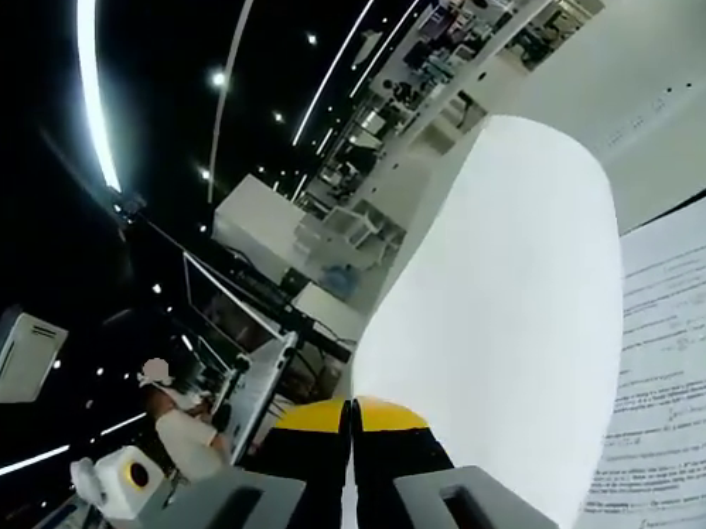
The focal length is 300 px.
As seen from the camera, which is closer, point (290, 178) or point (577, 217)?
point (577, 217)

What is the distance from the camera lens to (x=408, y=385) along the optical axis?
0.368m

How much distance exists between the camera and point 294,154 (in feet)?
17.131

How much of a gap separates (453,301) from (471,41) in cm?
488.3

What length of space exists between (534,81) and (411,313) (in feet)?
2.325

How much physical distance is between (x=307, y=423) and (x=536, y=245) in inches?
12.92

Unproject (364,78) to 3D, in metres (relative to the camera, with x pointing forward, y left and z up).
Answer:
(4.810, -0.236, 3.474)

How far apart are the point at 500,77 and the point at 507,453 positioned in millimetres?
2260

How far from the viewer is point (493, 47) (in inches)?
66.49

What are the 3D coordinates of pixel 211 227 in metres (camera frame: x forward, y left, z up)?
(4.652, 2.393, 0.648)

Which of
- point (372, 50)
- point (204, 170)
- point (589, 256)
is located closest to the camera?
point (589, 256)

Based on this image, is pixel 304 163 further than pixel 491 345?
Yes

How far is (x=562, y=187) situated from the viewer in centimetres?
30.9

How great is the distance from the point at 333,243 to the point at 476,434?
3.560 metres

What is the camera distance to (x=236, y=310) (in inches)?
22.56

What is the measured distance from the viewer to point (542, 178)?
0.362 metres

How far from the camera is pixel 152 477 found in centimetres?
15.8

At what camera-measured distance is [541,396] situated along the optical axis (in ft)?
0.600

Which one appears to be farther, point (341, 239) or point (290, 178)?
point (290, 178)

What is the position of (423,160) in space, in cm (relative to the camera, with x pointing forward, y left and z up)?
(241.5, -61.0, 89.4)

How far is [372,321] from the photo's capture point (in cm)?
63.9

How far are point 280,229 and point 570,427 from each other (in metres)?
4.552

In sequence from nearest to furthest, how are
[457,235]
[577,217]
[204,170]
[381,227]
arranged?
[577,217]
[457,235]
[381,227]
[204,170]
